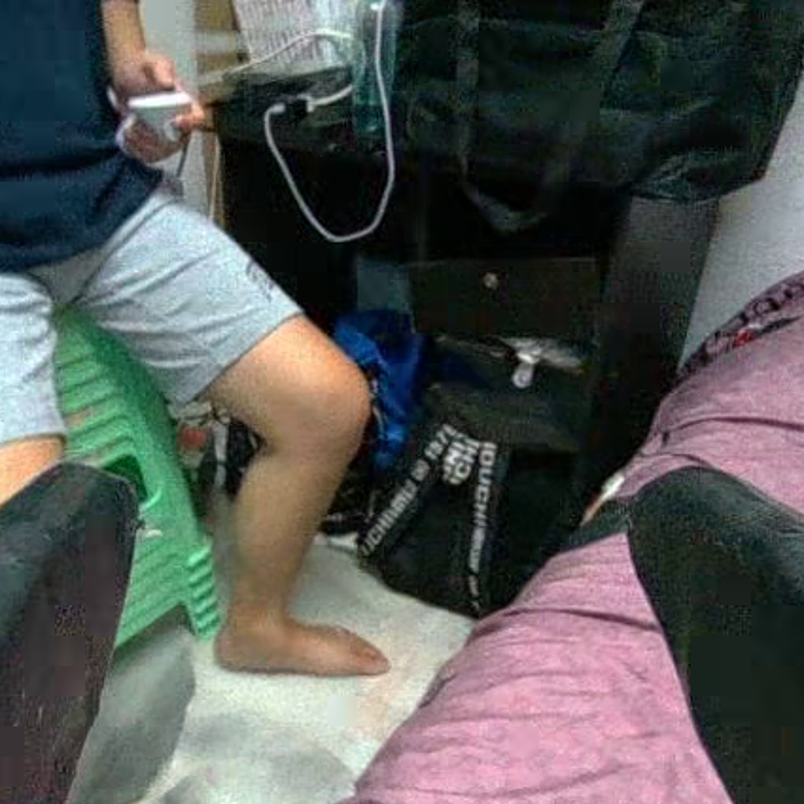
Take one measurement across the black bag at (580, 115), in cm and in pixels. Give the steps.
True size: about 43.2 cm
Edge pixels: (400, 115), (786, 115)
Apparent size = 786 - 400 = 386 px
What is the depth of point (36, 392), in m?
0.69
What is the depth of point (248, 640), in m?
1.00
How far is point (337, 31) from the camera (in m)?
1.18
